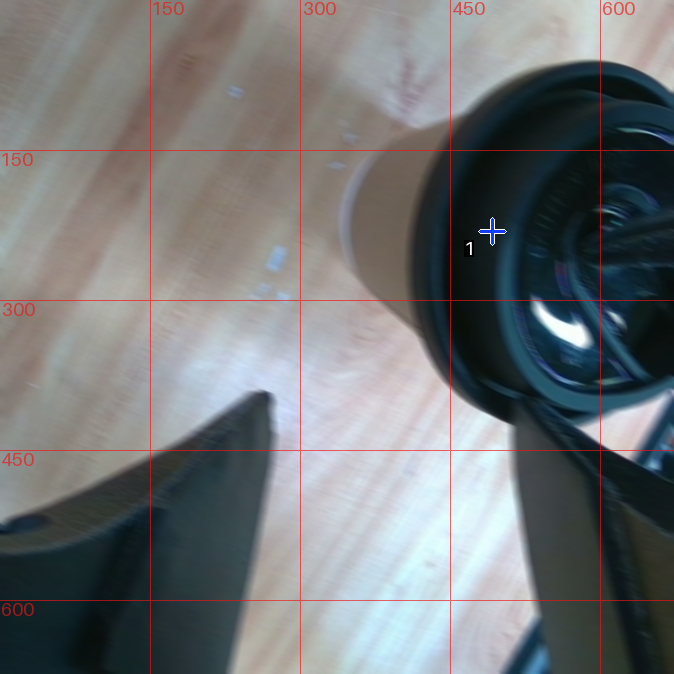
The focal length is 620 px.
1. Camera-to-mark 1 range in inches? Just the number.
5.0
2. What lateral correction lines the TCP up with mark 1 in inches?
right: 0.8
